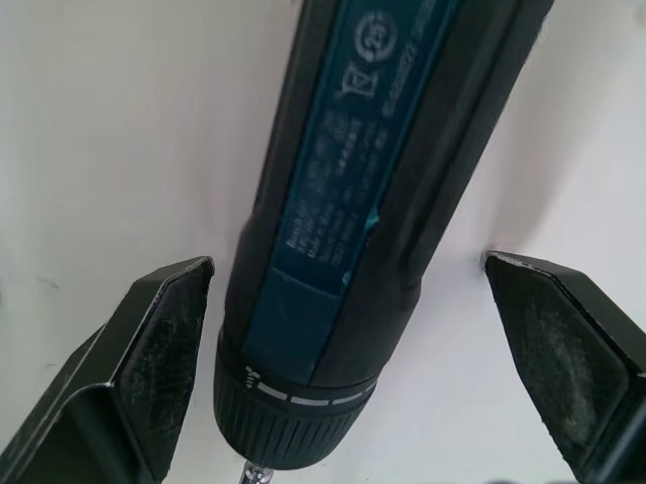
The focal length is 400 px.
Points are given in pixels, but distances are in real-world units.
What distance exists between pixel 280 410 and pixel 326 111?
0.07m

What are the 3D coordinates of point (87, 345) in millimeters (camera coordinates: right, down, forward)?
(-38, 17, 64)

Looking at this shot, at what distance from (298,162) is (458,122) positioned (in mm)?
29

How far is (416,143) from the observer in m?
0.07

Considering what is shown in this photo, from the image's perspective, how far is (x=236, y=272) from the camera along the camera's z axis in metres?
0.09

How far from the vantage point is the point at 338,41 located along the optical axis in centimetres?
6.3

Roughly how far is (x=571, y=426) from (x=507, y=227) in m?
0.05

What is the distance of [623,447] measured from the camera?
0.06 metres

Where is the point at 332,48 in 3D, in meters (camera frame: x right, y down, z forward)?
(0.002, -0.031, 0.064)

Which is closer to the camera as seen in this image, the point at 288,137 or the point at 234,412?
the point at 288,137

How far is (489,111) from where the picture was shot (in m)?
0.07

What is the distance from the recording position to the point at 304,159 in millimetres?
68

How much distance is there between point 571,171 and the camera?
0.10 metres

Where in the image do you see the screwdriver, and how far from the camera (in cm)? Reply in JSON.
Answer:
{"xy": [352, 202], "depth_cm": 6.8}

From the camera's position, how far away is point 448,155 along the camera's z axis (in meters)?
0.07

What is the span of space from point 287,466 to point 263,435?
0.043 feet

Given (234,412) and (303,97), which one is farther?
(234,412)
